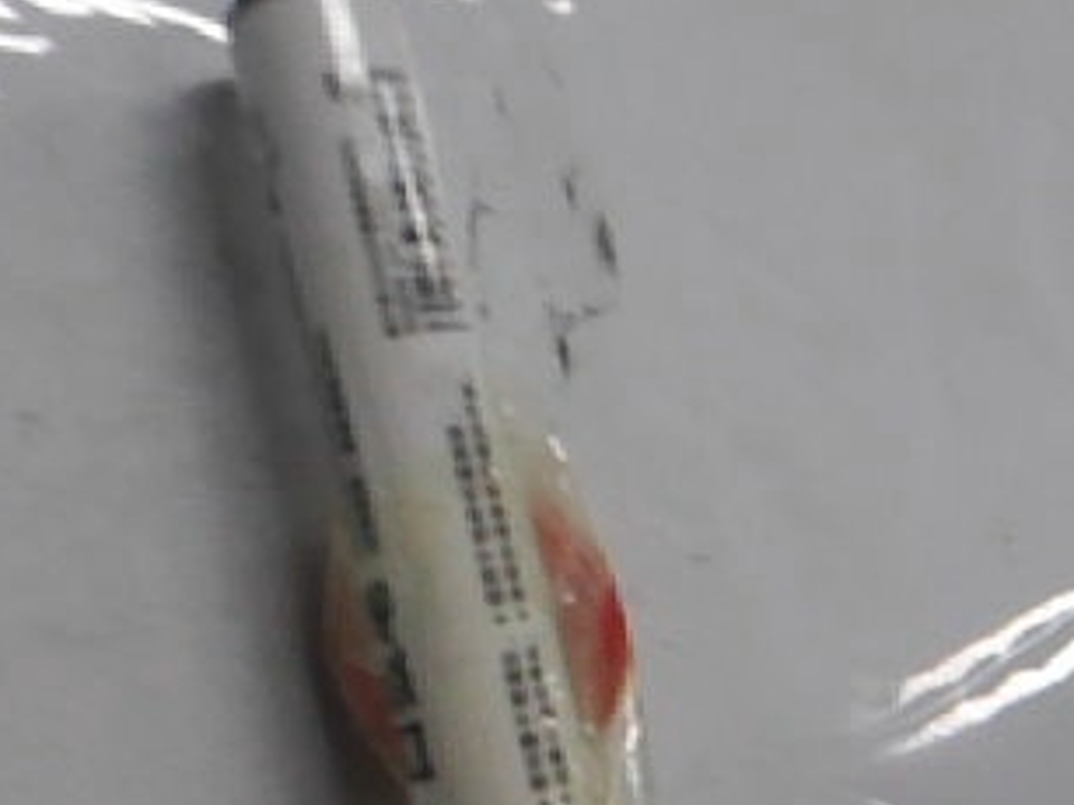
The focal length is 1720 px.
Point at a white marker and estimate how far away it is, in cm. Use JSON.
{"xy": [460, 589], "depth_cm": 15.0}
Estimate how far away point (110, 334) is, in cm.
16.5
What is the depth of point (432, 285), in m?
0.152
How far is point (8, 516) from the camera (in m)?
0.160
